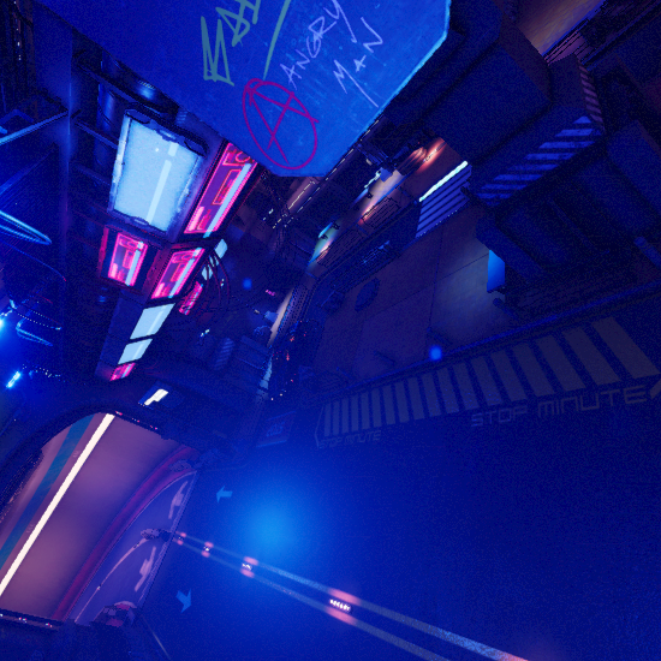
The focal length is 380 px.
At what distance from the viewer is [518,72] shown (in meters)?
7.86

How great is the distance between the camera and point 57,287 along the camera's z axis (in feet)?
50.2

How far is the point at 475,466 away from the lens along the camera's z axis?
417 inches

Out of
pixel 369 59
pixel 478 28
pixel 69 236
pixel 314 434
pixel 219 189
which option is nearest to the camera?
pixel 369 59

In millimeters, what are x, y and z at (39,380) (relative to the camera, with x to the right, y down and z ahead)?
(-17127, 2885, 22639)

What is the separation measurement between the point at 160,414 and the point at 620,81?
1175 inches

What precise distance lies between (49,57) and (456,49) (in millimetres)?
7897

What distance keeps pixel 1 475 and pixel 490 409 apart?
1157 inches

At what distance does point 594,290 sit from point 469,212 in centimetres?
819

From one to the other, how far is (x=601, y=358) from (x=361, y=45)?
8500 millimetres

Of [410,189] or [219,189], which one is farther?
[410,189]

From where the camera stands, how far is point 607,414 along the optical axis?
8.47m

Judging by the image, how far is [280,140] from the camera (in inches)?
279

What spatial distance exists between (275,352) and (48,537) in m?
43.9

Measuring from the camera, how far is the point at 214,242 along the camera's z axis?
12125 mm

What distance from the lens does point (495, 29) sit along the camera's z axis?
23.7ft

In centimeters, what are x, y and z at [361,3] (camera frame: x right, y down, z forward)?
(41, -444, 502)

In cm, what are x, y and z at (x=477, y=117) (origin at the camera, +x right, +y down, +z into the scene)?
(344, -501, 880)

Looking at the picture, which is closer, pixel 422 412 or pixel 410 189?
pixel 422 412

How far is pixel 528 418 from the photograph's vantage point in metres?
9.97

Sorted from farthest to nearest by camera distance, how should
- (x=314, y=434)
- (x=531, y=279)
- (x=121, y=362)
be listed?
1. (x=121, y=362)
2. (x=314, y=434)
3. (x=531, y=279)

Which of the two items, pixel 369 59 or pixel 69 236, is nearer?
pixel 369 59

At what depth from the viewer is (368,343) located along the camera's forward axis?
61.2ft
